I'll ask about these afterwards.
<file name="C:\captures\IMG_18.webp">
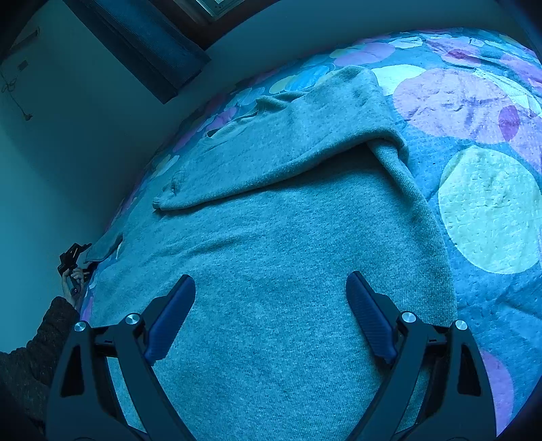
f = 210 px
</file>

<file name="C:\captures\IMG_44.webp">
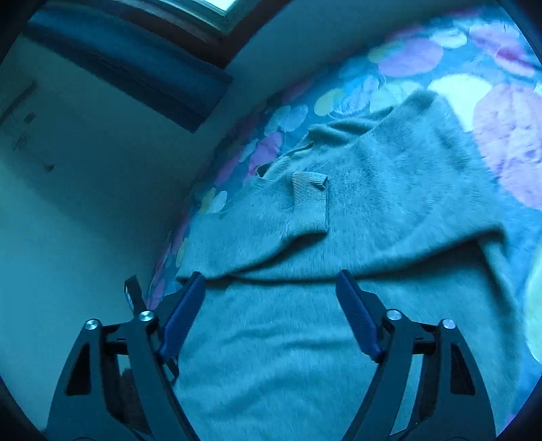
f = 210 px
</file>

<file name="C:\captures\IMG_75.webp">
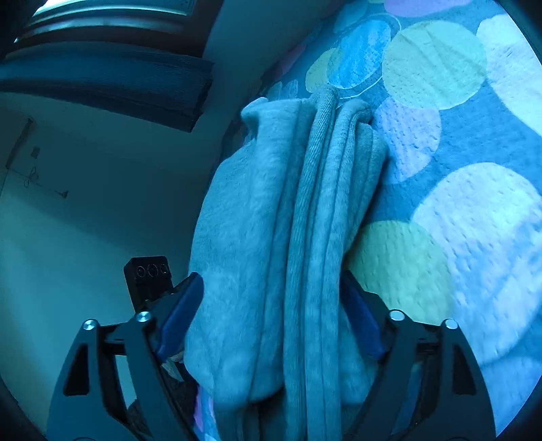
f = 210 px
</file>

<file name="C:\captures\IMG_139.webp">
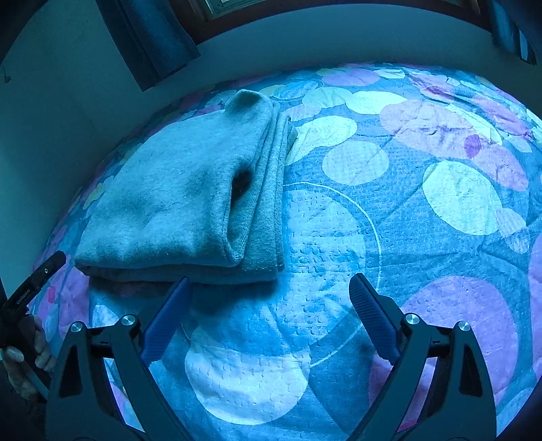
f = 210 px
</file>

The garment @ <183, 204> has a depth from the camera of 15.9 cm.
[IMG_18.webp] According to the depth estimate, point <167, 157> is 62.8 cm from the camera.
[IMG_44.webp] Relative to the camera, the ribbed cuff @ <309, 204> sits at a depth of 24.8 cm.
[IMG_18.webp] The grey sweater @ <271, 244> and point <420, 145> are 15.1 cm apart.
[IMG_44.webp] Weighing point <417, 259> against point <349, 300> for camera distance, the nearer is point <349, 300>.
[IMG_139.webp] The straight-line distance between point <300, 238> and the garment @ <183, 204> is 9.8 cm.
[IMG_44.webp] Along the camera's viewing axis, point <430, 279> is 11.8 cm out.
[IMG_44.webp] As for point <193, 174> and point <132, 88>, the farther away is point <193, 174>.
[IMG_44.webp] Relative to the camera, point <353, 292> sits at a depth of 8.9 cm.
